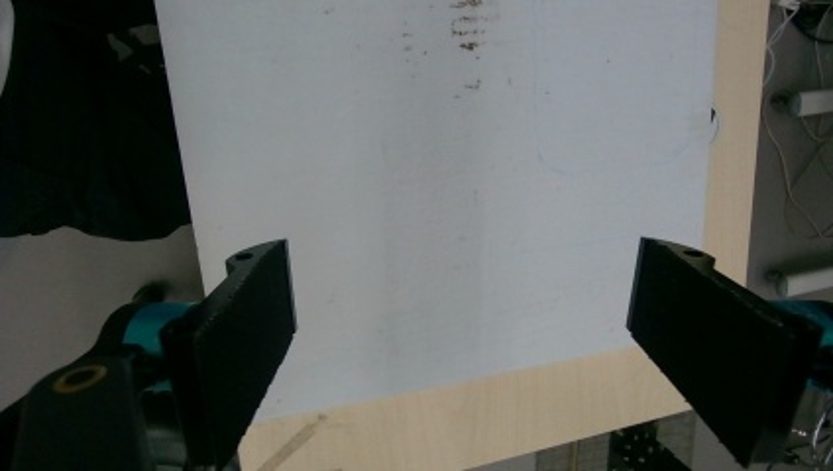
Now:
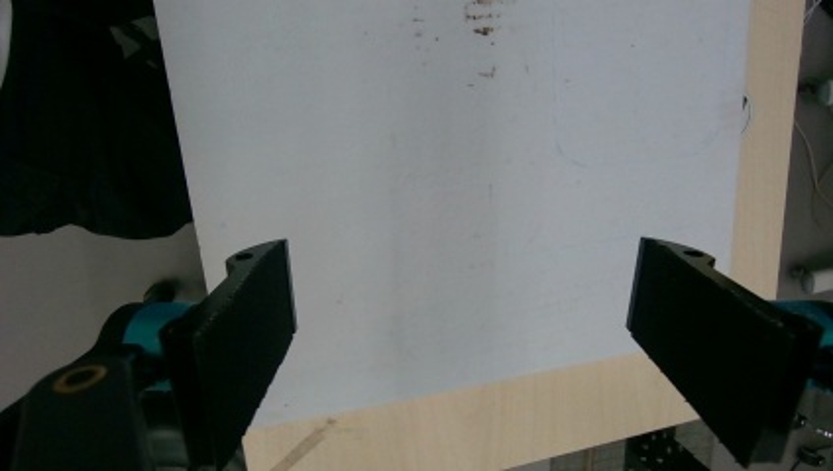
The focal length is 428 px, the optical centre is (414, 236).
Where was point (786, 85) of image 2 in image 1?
[751, 99]
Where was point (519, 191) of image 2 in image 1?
[502, 196]
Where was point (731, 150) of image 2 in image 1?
[701, 159]
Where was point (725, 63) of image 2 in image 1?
[695, 78]
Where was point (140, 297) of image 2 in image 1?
[129, 299]
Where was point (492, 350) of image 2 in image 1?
[476, 347]
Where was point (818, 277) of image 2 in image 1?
[791, 281]
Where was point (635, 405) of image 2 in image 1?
[613, 401]
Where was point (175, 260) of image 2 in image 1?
[165, 262]
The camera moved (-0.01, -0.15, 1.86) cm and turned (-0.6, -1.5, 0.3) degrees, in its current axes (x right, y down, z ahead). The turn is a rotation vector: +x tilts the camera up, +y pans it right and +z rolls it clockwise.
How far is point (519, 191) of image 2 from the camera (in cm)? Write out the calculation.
Same point in image 1: (502, 196)
Lens distortion: small
Corrected for the turn = (502, 196) rotated by (0.6, 1.5, -0.3) degrees = (514, 191)
Shift in x = 514 - 519 = -5 px, too small to triangulate
Estimated depth ≈ 37.2 cm
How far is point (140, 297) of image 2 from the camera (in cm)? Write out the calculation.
Same point in image 1: (129, 299)
Lens distortion: small
Corrected for the turn = (129, 299) rotated by (0.6, 1.5, -0.3) degrees = (146, 295)
Shift in x = 146 - 140 = 6 px, too small to triangulate
Estimated depth ≈ 94.8 cm
